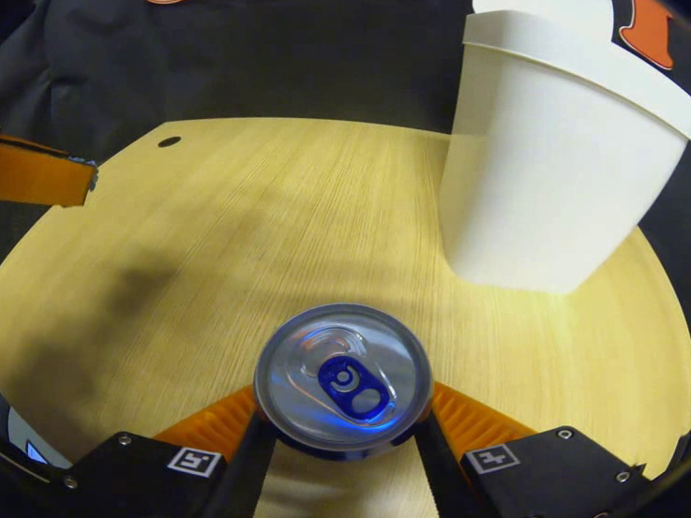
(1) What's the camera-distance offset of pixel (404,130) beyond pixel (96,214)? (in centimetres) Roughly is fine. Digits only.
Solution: 18
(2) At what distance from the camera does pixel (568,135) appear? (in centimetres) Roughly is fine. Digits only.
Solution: 15
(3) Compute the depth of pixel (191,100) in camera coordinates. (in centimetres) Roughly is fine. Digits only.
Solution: 53
